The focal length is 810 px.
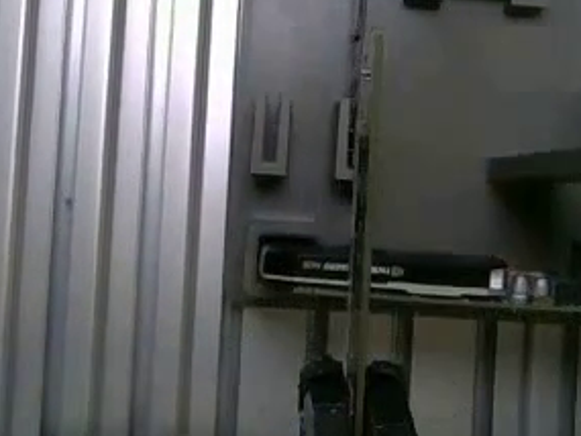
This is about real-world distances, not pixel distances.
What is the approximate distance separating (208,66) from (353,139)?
0.08 m

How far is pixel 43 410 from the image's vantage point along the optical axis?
1.191ft

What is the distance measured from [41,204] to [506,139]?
0.693 feet

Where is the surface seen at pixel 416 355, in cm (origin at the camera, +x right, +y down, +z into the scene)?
(5.8, 6.3, 37.5)

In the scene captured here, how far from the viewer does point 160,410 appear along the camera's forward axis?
1.203 ft

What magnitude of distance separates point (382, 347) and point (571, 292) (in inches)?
4.00

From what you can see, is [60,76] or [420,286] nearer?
[420,286]

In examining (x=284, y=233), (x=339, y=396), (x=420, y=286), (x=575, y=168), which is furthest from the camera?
(x=284, y=233)

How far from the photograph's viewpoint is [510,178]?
0.34 meters

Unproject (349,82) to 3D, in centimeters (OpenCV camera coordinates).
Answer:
(2.6, -6.1, 35.5)

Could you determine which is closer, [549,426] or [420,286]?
[420,286]

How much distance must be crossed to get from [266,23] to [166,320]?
141 millimetres

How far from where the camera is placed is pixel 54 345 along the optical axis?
0.36m

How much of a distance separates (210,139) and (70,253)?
81 mm

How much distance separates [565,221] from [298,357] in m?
0.14

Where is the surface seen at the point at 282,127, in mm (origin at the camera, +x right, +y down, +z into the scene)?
(-3, -39, 341)

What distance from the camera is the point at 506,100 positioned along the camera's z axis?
0.36 metres

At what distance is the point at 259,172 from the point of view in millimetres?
337

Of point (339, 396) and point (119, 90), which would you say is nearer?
point (339, 396)

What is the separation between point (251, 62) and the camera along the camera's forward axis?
1.164 feet

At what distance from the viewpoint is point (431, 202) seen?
35.9 centimetres

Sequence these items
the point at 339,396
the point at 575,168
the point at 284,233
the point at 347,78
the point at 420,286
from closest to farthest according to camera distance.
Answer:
1. the point at 339,396
2. the point at 575,168
3. the point at 420,286
4. the point at 284,233
5. the point at 347,78

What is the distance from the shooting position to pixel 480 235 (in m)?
0.36
